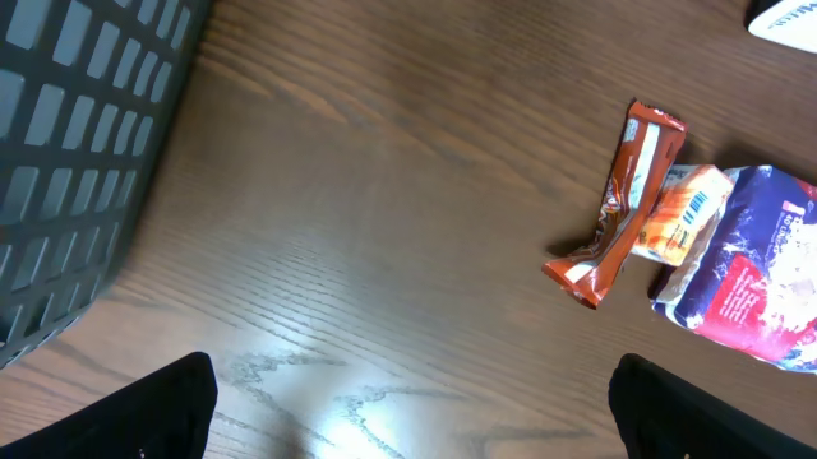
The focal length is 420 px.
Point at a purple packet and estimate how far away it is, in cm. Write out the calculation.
Location: (735, 295)
Endpoints: (730, 346), (797, 179)
Apparent span = √((797 - 730)² + (346 - 179)²) = 180 px
Physical span ≈ 13.2 cm
Distance = focal length · physical span / apparent span = 420 · 13.2 / 180 = 30.8 cm
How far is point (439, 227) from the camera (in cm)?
34.0
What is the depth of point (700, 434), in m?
0.067
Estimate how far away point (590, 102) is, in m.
0.339
